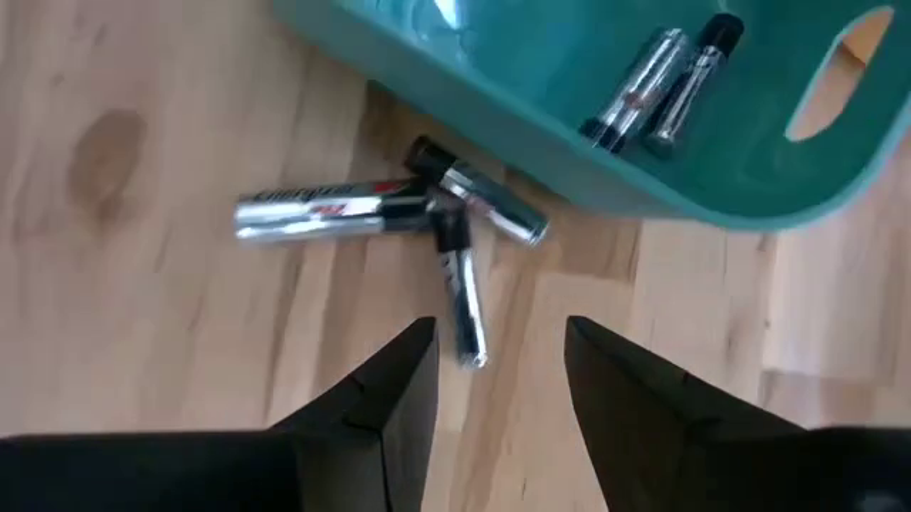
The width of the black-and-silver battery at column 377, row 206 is 13 millimeters.
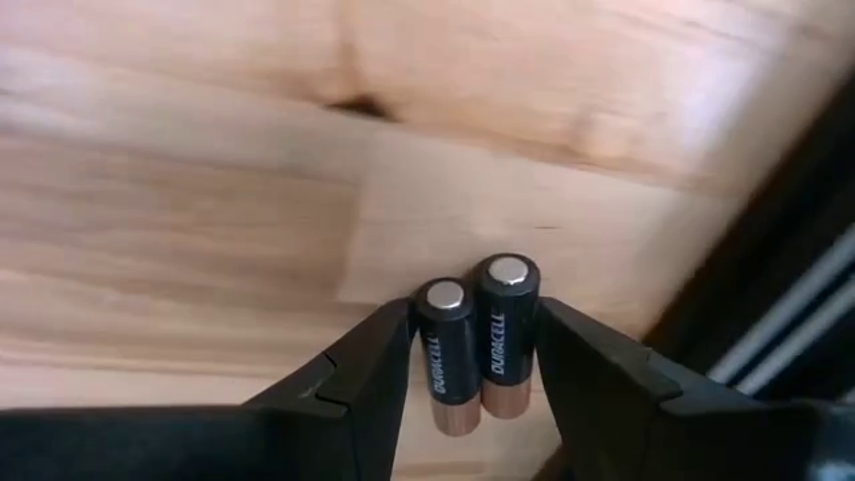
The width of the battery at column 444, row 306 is 12 millimeters.
